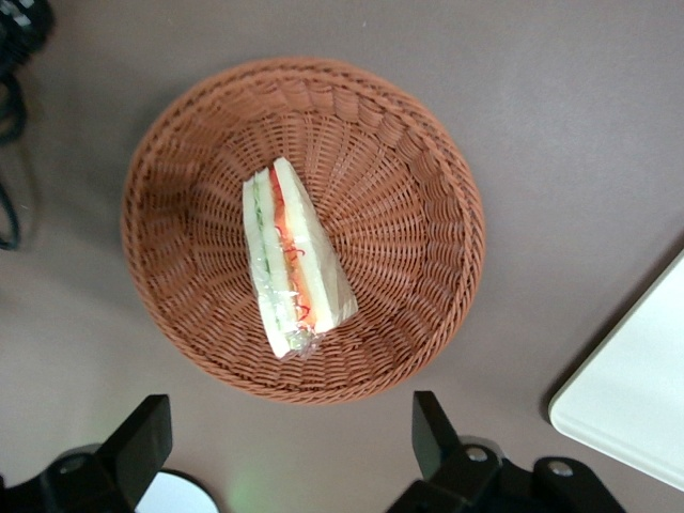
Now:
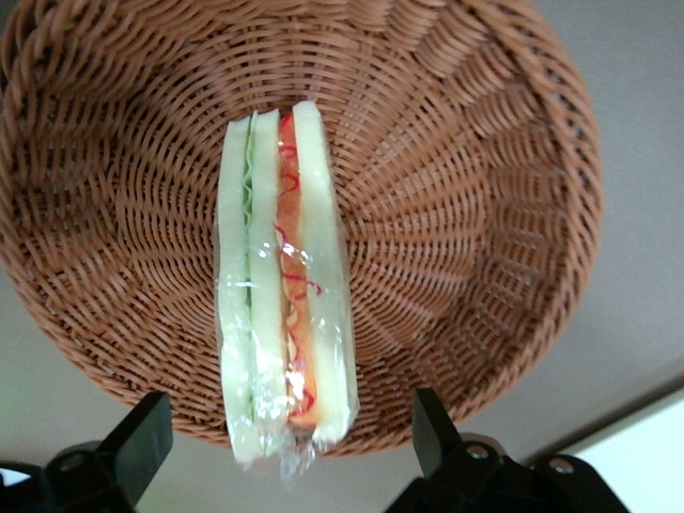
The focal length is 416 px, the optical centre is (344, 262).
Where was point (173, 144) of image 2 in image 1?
[218, 205]
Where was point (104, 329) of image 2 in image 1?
[200, 332]
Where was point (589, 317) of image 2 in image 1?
[535, 252]
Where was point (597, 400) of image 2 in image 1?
[579, 321]
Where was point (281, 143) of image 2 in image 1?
[272, 185]
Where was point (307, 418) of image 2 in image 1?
[308, 320]
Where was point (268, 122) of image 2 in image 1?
[264, 175]
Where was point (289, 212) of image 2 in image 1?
[280, 216]
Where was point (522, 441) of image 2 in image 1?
[534, 374]
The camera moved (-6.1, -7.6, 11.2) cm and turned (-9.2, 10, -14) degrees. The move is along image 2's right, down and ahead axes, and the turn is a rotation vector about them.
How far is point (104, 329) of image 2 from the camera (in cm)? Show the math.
In image 1: (200, 332)
Lens distortion: small
Without the rotation = (200, 332) rotated by (9.2, -10, 14) degrees = (109, 219)
Disparity in y = 219 - 329 = -110 px
Pixels from centre = 219 - 262 = -43 px
Depth = (focal length · move down - pixels from centre · move ahead) / disparity = (416 · (-7.6) - (-43) · 11.2) / (-110) = (-3161.6 - (-481.6)) / (-110) = -2680 / (-110) = 24.4 cm
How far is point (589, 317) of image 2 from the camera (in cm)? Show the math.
In image 1: (535, 252)
Lens distortion: small
Without the rotation = (535, 252) rotated by (9.2, -10, 14) degrees = (459, 223)
Disparity in x = 459 - 589 = -130 px
Pixels from centre = 459 - 344 = 115 px
Depth = (focal length · move right - pixels from centre · move ahead) / disparity = (416 · (-6.1) - 115 · 11.2) / (-130) = (-2537.6 - 1288) / (-130) = -3825.6 / (-130) = 29.4 cm
